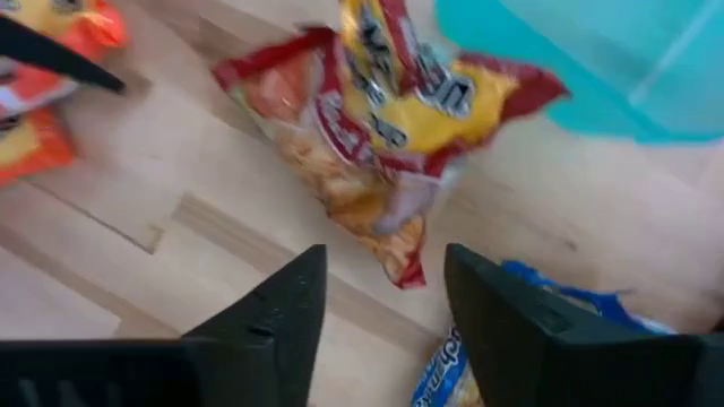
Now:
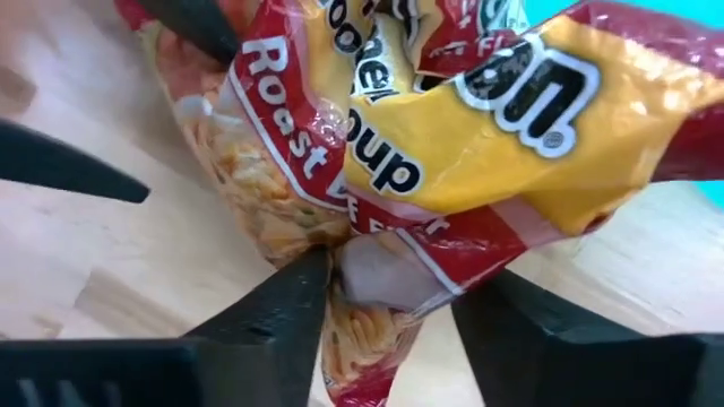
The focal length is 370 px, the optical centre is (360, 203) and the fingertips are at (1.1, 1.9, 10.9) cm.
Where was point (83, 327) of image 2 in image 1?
[178, 230]
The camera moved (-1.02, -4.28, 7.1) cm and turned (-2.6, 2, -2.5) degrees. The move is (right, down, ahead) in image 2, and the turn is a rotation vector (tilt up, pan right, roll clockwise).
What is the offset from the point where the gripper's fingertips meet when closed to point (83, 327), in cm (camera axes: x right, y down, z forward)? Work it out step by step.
Match in image 1: (178, 230)
Lens distortion: small
Corrected for the turn = (178, 230) rotated by (2.6, -2, 2.5) degrees = (161, 205)
Disparity in y = 205 − 327 = -122 px
Pixels from centre = 205 − 203 = 2 px
Depth = (focal length × move down − pixels from centre × move ahead) / disparity = (370 × (-4.28) − 2 × 7.1) / (-122) = (-1583.6 − 14.2) / (-122) = -1597.8 / (-122) = 13.1 cm
Right of the camera ≈ -10.0 cm
Down from the camera ≈ 4.4 cm
From the fingertips = (right, down, depth) − fingertips = (-10.0, 4.4, 13.1) − (1.1, 1.9, 10.9) = (-11.1, 2.5, 2.2) cm
Would the fingertips close on that exact spot? no
